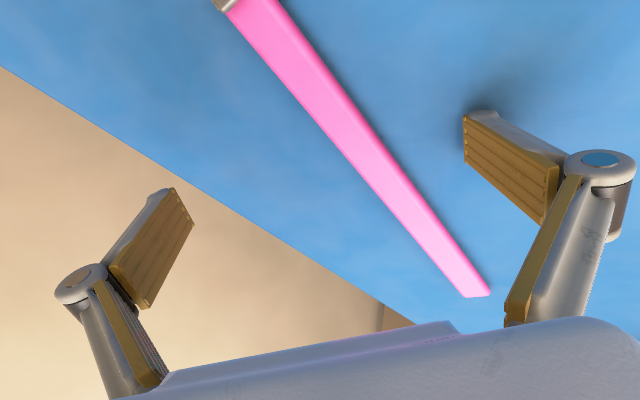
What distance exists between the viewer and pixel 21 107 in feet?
3.509

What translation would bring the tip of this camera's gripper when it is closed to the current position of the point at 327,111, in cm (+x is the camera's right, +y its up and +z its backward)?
(0.4, 2.9, 0.7)

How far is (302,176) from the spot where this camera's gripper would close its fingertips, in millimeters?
47

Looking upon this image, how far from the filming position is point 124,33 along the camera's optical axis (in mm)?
168

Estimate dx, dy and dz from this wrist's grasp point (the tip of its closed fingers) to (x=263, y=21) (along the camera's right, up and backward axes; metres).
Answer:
(-0.023, 0.058, 0.033)

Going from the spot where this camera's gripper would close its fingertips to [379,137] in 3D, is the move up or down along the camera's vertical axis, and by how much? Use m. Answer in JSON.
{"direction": "up", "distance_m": 0.019}

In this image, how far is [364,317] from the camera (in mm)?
1631

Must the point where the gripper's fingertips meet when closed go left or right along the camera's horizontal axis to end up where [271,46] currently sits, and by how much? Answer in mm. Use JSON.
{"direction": "left", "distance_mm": 20}

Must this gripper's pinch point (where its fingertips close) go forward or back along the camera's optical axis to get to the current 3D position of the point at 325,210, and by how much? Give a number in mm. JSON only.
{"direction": "forward", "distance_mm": 68}

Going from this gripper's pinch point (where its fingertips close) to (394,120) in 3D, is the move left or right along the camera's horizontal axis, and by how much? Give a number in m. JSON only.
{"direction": "right", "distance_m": 0.037}

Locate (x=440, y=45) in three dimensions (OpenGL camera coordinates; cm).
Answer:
(4.8, 6.2, -13.8)

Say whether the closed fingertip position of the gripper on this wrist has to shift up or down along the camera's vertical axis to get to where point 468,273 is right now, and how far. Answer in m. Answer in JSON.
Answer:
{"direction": "down", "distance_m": 0.066}

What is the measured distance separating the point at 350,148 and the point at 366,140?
0.010 meters

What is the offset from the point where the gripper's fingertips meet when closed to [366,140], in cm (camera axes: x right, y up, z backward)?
(2.4, 1.6, -0.1)

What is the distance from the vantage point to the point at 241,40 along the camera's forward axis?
156mm

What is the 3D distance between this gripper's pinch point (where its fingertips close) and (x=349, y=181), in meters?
0.044

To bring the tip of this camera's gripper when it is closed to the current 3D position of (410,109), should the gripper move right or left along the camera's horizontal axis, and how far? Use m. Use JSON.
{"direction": "right", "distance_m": 0.043}

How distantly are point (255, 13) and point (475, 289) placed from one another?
0.234 metres

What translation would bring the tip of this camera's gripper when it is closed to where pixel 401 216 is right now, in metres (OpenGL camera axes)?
(0.050, -0.024, -0.041)
